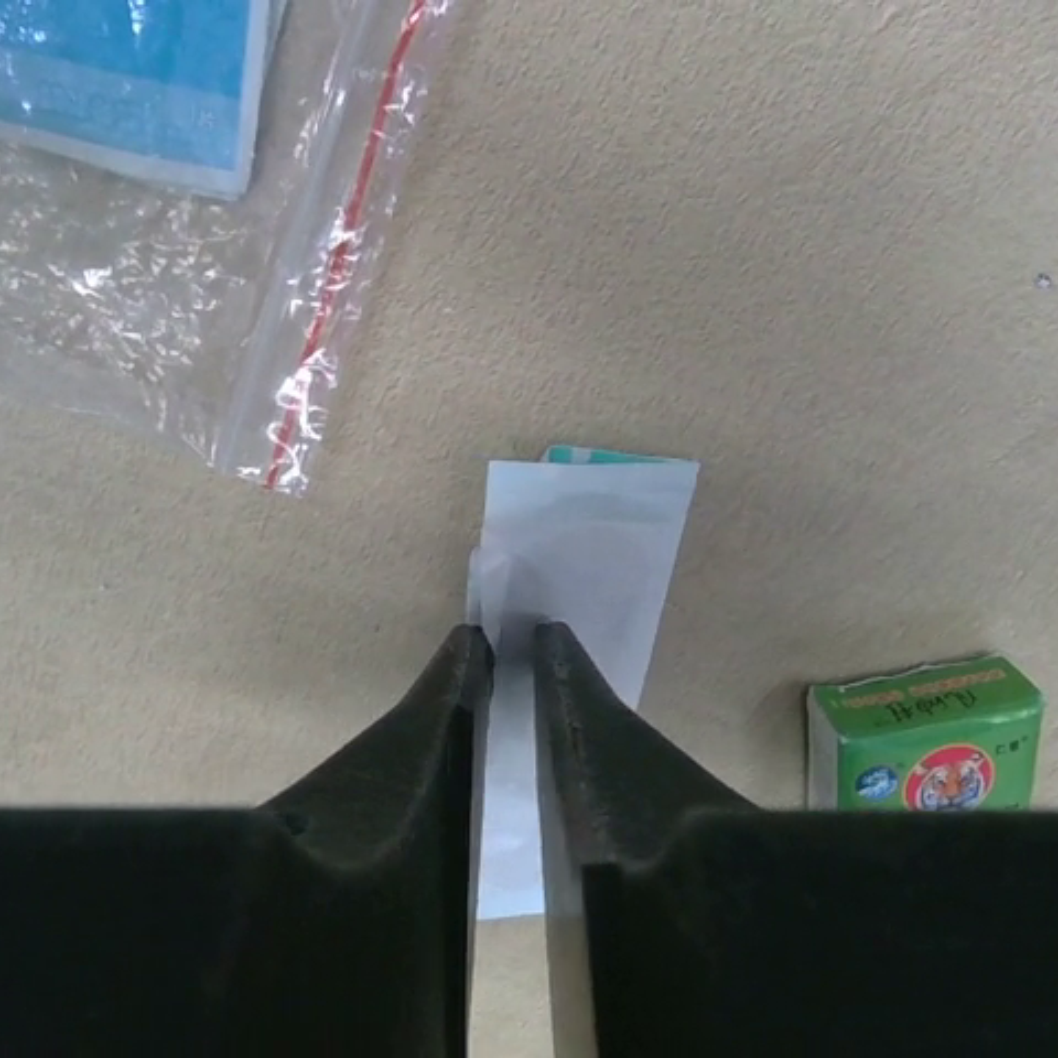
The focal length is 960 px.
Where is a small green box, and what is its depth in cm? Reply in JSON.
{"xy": [922, 732], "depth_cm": 15.0}
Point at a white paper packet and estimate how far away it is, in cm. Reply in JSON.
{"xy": [587, 563], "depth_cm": 14.8}
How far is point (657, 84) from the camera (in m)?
0.120
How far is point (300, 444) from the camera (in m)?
0.126
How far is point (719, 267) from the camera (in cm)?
13.1
